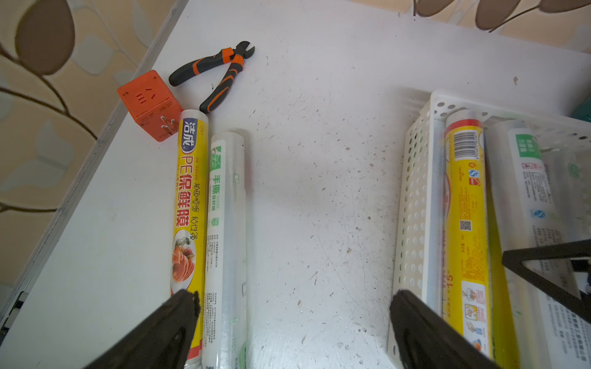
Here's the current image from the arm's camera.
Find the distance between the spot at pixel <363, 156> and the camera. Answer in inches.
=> ~13.2 inches.
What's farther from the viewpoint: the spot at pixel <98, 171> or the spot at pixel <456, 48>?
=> The spot at pixel <456, 48>.
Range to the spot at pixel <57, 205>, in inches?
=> ~13.2 inches.
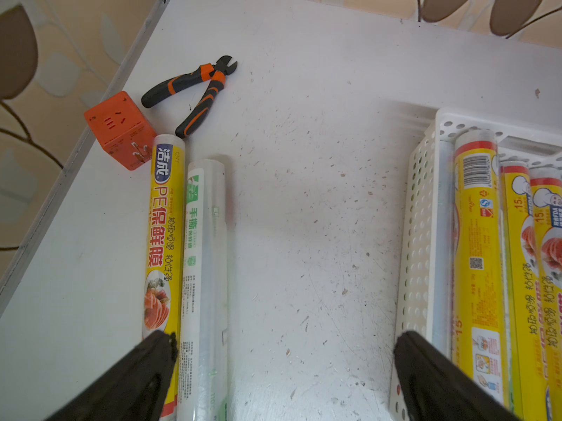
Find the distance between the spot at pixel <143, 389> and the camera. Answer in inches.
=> ~3.2 inches.
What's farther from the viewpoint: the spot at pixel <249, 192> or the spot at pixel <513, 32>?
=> The spot at pixel <513, 32>.
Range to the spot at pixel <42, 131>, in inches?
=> ~13.8 inches.
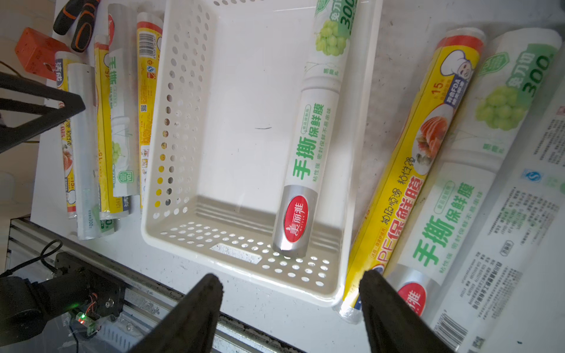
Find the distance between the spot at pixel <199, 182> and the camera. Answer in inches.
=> ~12.8 inches.
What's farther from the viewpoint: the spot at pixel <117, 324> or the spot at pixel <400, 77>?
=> The spot at pixel <117, 324>.
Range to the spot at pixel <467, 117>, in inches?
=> ~7.3 inches.
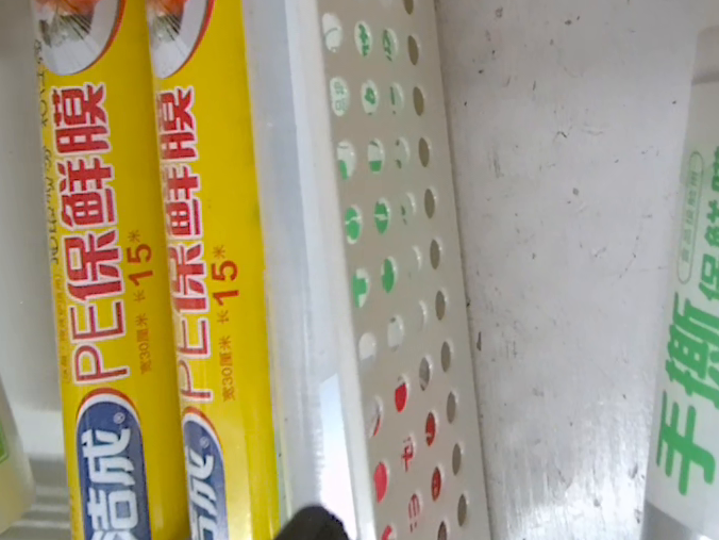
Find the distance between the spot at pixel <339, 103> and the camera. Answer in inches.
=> ~6.8 inches.
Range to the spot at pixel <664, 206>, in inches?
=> ~8.1 inches.
